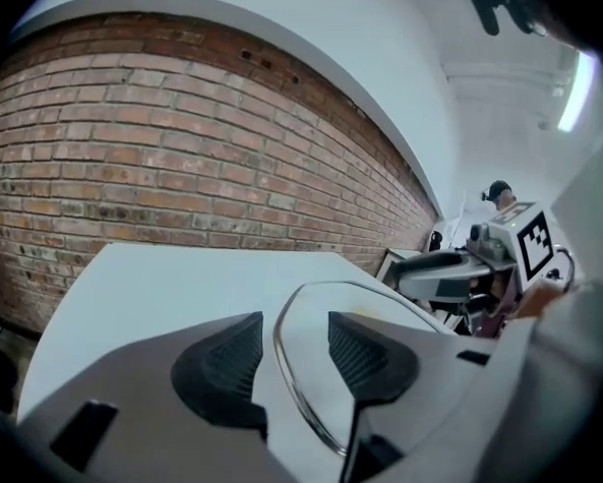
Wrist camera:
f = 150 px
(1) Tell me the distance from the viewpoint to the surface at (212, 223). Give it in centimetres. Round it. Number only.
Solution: 47
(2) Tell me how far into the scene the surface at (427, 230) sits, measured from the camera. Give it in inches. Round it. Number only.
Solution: 86
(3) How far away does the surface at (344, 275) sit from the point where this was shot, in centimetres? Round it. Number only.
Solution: 52
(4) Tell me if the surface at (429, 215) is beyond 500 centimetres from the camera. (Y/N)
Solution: N
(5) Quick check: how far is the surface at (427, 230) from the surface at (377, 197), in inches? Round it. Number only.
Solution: 79
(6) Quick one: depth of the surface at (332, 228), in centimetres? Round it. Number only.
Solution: 81
